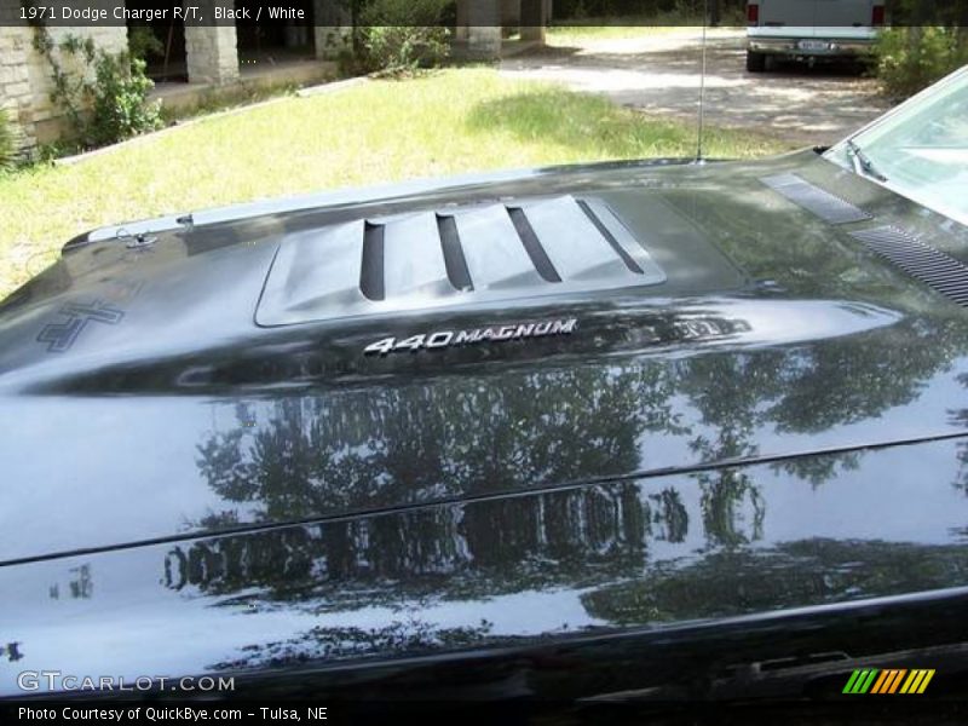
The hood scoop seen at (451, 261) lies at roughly 2.05 m from the camera.
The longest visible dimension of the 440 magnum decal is 0.27 m.
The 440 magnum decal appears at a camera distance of 1.93 m.
